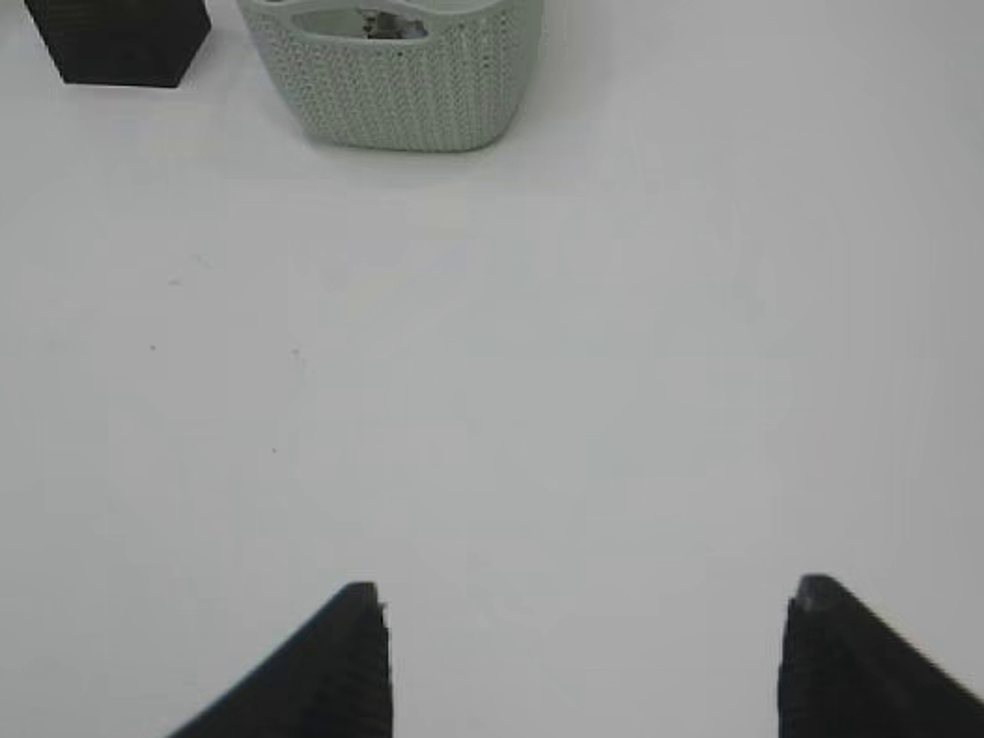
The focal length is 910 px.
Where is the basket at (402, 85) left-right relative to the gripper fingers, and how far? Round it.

9 centimeters to the left

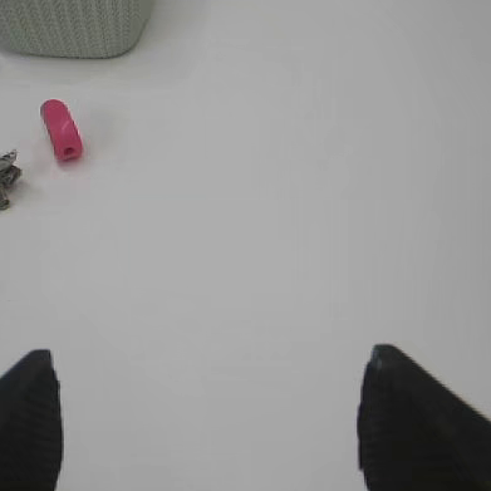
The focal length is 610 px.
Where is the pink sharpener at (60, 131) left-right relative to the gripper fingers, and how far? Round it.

10 centimeters to the left

